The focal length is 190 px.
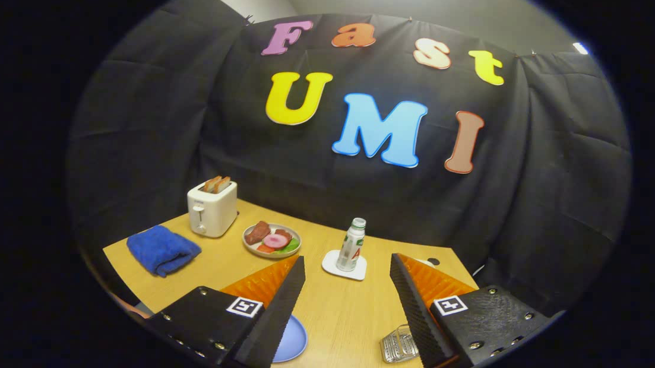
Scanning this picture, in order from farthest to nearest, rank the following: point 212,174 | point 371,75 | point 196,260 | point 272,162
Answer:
point 212,174
point 272,162
point 371,75
point 196,260

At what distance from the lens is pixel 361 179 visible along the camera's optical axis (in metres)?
0.782

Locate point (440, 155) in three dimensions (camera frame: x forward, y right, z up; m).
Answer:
(0.678, 0.448, 0.130)

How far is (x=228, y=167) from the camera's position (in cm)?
94.7

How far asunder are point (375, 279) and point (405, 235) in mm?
353

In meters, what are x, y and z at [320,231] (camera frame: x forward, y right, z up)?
(0.796, -0.030, -0.227)

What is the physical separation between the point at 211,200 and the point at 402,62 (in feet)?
3.075

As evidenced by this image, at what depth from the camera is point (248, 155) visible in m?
0.898

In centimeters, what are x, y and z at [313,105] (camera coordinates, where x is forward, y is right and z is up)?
(76.6, -6.8, 38.2)

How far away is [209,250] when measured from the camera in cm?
48.3

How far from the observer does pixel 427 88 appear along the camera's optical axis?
627mm

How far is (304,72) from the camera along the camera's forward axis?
2.436 ft

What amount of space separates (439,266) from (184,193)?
134.5 cm

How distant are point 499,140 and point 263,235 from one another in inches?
41.37

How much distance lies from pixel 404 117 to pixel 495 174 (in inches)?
19.98

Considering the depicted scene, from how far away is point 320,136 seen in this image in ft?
2.585

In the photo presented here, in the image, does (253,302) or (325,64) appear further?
(325,64)

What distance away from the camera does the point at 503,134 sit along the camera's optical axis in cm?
56.7

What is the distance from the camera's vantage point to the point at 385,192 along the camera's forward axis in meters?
0.768

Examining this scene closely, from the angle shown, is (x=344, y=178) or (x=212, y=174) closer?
(x=344, y=178)

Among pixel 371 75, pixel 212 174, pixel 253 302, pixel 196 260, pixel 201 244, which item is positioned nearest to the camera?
pixel 253 302

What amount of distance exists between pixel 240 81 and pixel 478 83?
1.167 m

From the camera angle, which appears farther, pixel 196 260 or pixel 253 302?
pixel 196 260
